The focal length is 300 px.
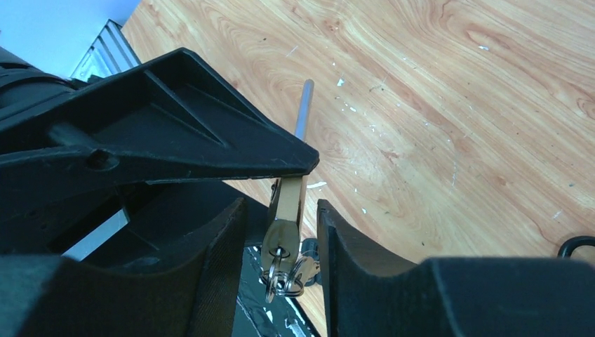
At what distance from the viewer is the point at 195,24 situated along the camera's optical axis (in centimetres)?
53.3

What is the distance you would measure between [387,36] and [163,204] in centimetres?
32.9

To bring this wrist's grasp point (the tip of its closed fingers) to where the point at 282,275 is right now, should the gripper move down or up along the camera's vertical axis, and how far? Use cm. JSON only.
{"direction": "down", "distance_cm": 2.9}

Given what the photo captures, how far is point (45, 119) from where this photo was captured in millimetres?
98

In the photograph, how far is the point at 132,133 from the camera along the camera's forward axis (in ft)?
0.385

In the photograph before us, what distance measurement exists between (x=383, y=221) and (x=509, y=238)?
119 mm

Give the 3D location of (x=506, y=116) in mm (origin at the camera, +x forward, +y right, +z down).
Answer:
(302, 214, -50)

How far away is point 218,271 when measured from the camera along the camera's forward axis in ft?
0.289

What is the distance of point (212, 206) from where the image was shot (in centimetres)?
17.6

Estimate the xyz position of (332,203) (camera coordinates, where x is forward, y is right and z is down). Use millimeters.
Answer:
(371, 47, 45)

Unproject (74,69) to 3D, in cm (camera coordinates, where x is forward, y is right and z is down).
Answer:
(69.3, -51.0, -22.4)

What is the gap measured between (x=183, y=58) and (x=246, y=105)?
0.118 feet

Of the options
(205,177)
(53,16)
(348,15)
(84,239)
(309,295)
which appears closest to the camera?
(205,177)

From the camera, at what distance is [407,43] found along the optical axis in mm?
358

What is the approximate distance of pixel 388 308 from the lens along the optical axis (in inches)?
1.82

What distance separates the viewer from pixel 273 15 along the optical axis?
456 mm

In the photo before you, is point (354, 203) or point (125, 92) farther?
point (354, 203)

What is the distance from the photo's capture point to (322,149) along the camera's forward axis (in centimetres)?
38.7

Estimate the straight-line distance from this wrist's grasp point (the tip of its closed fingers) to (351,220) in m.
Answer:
0.225

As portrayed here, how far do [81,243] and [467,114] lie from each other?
35.0 cm

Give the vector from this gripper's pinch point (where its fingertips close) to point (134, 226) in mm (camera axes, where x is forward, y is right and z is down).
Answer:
(13, -80, 13)

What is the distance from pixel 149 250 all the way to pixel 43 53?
0.723m

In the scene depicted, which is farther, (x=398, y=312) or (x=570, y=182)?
(x=570, y=182)

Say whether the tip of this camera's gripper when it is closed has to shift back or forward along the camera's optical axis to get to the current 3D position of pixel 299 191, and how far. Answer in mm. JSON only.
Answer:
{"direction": "back", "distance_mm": 26}

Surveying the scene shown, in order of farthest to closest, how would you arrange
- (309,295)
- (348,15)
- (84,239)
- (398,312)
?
(348,15) → (309,295) → (84,239) → (398,312)

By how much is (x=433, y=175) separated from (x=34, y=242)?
327mm

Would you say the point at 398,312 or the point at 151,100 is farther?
the point at 151,100
